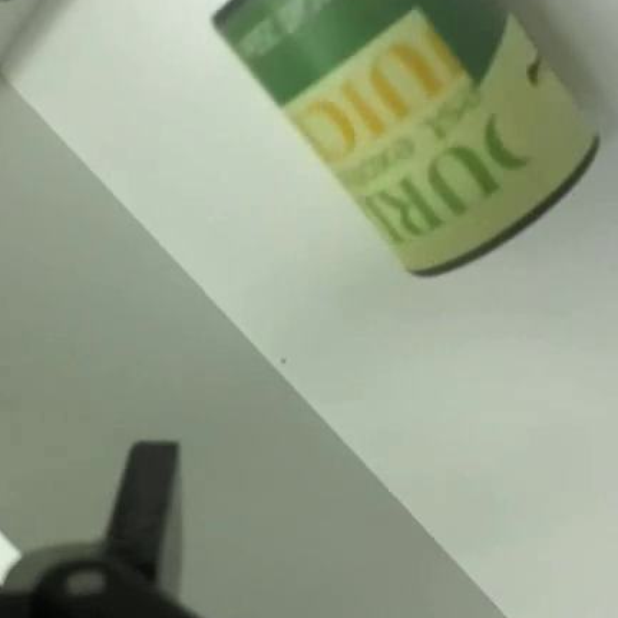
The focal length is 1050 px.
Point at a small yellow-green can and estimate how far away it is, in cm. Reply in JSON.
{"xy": [409, 85], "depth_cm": 17.3}
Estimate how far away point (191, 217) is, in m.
0.27
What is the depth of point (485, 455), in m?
0.27
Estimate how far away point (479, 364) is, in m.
0.25
